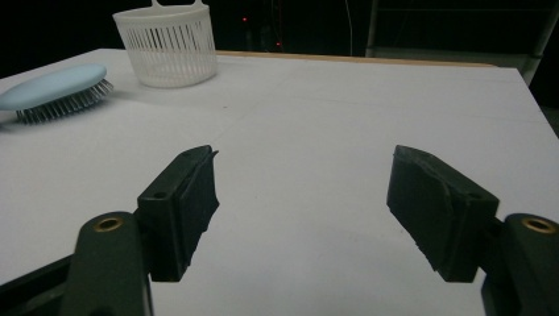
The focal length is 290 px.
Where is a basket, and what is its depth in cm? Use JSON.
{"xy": [165, 32], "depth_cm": 35.5}
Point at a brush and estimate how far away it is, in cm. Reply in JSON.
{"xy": [62, 92], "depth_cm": 33.1}
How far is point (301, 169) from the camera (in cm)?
23.0
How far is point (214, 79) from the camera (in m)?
0.424
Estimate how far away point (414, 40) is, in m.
1.488
